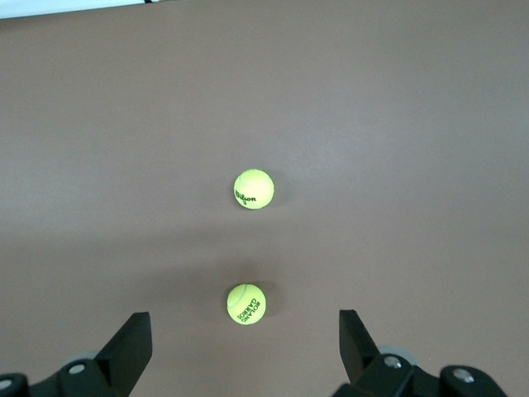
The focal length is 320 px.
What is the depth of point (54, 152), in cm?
58.3
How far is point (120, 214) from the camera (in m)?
0.586
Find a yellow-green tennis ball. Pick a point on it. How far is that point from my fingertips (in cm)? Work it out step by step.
Where the fingertips would meet: at (245, 316), depth: about 16.4 cm
Yellow-green tennis ball: at (246, 301), depth: about 52.9 cm
Forward = object depth - fingertip depth = 52.9 - 16.4 = 36.5 cm
Right of the fingertips: about -2.2 cm
Down from the fingertips: about 10.8 cm
Straight-line distance = sqrt(forward^2 + right^2 + down^2) = sqrt(36.5^2 + (-2.2)^2 + 10.8^2) = 38.1 cm
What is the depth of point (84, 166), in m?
0.583
